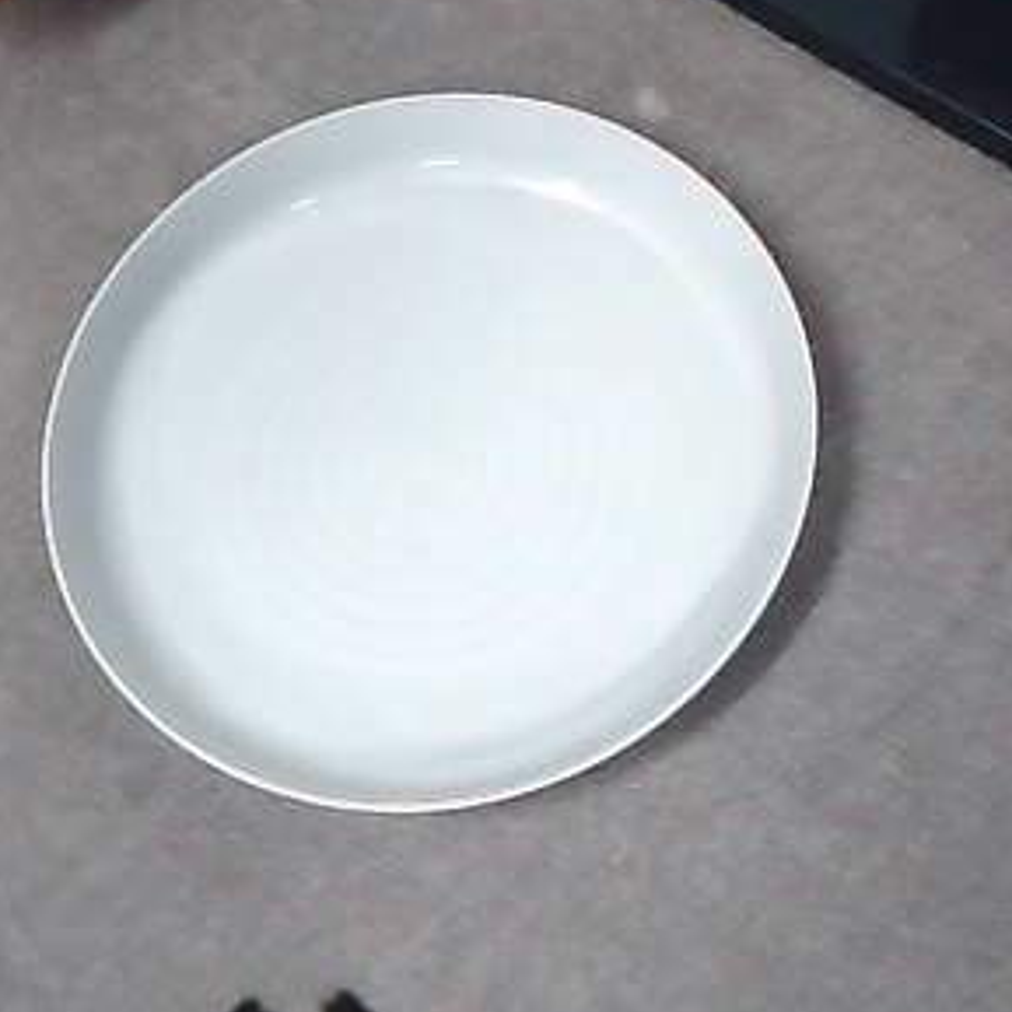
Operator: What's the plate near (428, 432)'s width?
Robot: about 0.186 meters
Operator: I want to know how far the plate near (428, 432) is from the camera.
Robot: about 0.394 meters
